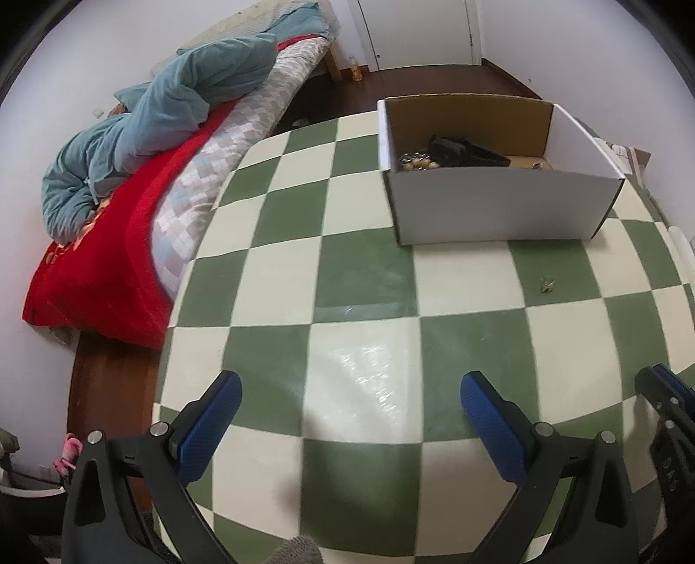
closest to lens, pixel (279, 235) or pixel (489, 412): pixel (489, 412)
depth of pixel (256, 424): 164 mm
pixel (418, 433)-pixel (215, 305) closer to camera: pixel (418, 433)
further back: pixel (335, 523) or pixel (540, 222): pixel (540, 222)
